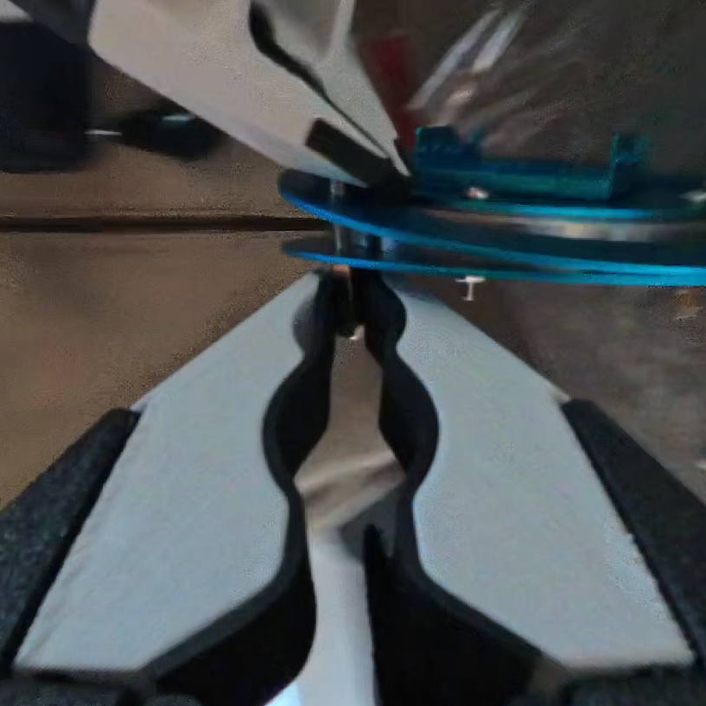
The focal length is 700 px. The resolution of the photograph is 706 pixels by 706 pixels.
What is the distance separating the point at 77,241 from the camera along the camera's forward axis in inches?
11.96

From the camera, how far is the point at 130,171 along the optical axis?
308 mm

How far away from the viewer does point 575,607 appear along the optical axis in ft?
0.226

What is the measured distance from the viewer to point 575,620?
0.068m

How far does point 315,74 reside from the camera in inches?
5.72

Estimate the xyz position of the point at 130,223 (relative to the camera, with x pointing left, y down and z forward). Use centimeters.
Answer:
(10.0, -5.9, 31.2)

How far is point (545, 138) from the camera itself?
0.223 m

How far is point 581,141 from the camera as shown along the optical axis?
0.697ft

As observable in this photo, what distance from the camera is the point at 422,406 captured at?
0.320 ft

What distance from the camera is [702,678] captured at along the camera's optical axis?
63 millimetres
